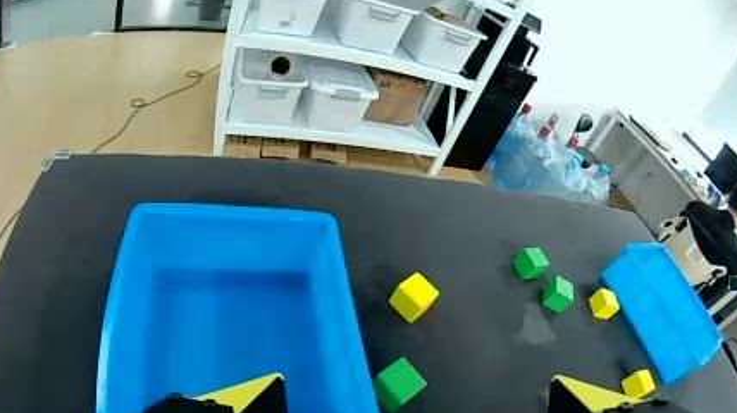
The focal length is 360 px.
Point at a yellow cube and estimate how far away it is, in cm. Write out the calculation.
Pixel: (417, 293)
Edge pixels: (398, 312), (430, 280)
Apparent size = √((430 - 398)² + (312 - 280)²) = 45 px
Real size ≈ 4.2 cm
Depth = focal length · real size / apparent size = 360 · 4.2 / 45 = 33.6 cm
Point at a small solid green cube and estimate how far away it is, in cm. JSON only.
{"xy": [558, 293], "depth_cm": 42.1}
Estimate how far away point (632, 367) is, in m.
0.428
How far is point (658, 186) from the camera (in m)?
2.551
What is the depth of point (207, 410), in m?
0.068
